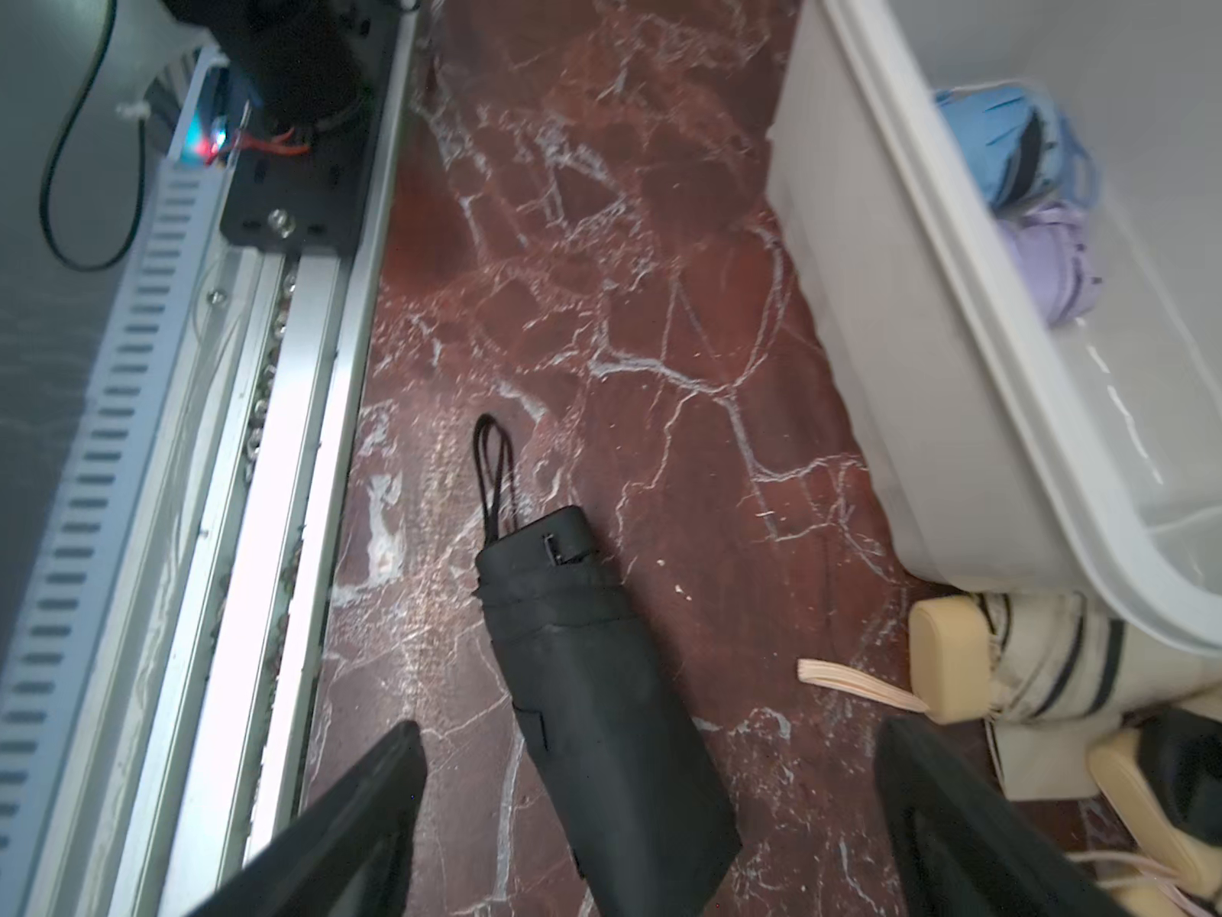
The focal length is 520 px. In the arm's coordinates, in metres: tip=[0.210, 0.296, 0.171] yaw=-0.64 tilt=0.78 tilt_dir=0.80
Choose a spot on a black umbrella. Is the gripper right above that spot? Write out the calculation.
Black umbrella: pixel (614, 740)
Going straight down, the gripper lands at: (618, 680)
Offset right in the picture ~ -0.001 m
Offset up in the picture ~ -0.021 m
Picture right, in the arm's axes = (cos(yaw), sin(yaw)) = (cos(-0.64), sin(-0.64)) = (0.802, -0.597)
Picture up, in the arm's axes = (-sin(yaw), cos(yaw)) = (0.597, 0.802)
Move = offset right * picture right + offset up * picture up = -0.001 * (0.802, -0.597) + (-0.021) * (0.597, 0.802) = (-0.013, -0.016) m
New position = tip + move = (0.210, 0.296) + (-0.013, -0.016) = (0.197, 0.280) m
Length of the move = sqrt((-0.013)**2 + (-0.016)**2) = 0.021 m
Lined up (within 0.02 m)? 0.021 >= 0.02, so no
